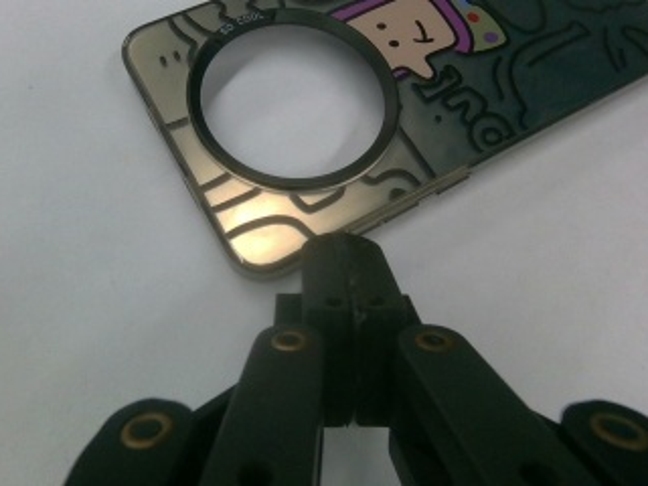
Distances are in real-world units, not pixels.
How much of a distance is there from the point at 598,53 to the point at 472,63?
4.1 cm

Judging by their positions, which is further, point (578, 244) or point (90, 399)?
point (578, 244)

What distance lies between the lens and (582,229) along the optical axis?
0.133 meters

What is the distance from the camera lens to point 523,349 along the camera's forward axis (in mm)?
118

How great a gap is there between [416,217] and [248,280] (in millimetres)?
46

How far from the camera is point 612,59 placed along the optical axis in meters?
0.135

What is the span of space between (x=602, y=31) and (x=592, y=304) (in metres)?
0.083

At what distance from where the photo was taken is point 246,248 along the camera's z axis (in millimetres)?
95

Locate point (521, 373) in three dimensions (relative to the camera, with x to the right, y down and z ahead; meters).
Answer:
(0.050, 0.033, 0.116)

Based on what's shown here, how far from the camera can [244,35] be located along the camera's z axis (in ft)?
0.419

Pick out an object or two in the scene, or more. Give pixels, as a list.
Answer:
- black ring (290,104)

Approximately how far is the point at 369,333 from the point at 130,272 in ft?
0.216

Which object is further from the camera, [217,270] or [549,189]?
[549,189]

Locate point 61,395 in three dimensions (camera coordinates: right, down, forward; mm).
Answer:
(-60, 35, 96)

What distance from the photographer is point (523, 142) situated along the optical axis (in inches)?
5.09

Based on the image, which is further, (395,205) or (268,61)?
(268,61)

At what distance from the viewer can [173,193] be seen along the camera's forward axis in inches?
4.48

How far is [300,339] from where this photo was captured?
6.8 centimetres
